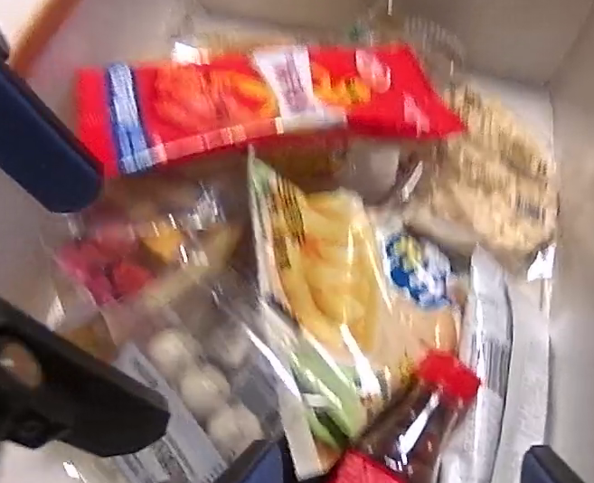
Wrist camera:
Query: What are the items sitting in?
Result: A light-coloured bin or box
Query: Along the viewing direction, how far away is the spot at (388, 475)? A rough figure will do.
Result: That's 0.20 meters.
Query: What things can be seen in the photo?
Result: Red food packet, other plastic packages, red-capped bottle, gripper parts
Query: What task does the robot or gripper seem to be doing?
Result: Picking packaged items from a bin
